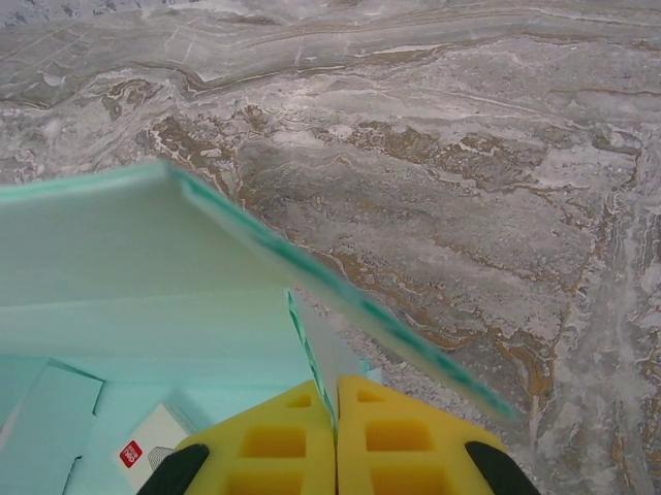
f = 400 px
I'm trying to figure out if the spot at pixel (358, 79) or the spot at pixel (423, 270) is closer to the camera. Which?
the spot at pixel (423, 270)
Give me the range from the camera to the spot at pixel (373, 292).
215mm
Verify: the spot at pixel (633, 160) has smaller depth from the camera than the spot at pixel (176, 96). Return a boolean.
true
